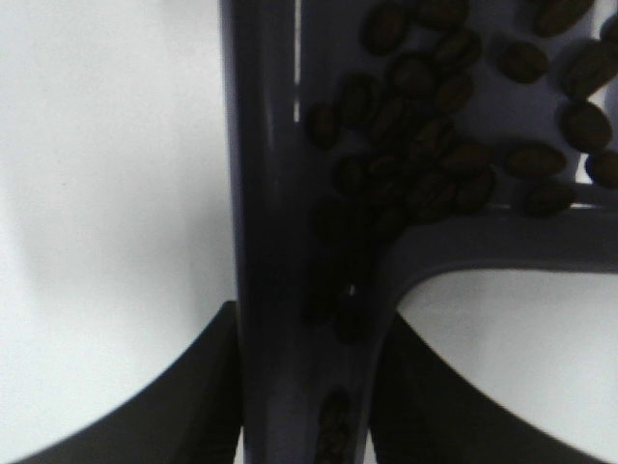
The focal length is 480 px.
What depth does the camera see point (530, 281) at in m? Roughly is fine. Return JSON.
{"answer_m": 0.12}

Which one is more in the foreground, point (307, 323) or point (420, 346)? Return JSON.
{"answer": "point (420, 346)"}

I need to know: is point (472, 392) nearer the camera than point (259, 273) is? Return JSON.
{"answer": true}

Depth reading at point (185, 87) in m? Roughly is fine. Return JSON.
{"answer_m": 0.10}

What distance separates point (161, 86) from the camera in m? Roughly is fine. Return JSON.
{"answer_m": 0.10}

